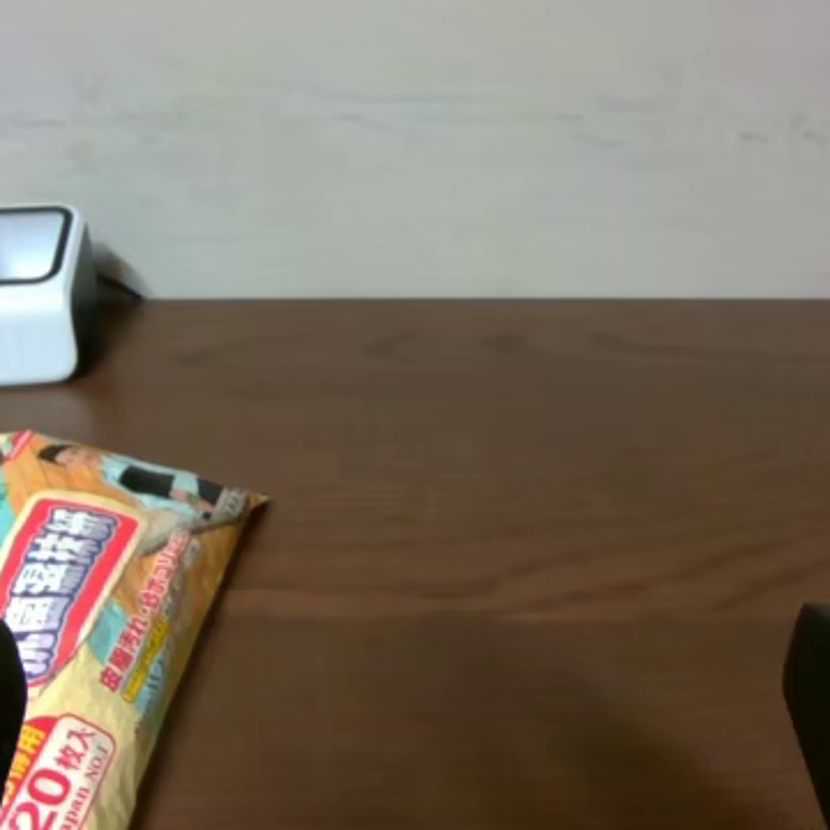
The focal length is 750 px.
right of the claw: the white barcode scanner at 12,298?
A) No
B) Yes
A) No
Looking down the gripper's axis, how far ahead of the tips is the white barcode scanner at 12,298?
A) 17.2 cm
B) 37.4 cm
B) 37.4 cm
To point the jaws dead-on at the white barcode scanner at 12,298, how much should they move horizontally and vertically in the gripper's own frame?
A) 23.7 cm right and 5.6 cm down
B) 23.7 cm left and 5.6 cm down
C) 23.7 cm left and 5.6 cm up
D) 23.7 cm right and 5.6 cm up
B) 23.7 cm left and 5.6 cm down
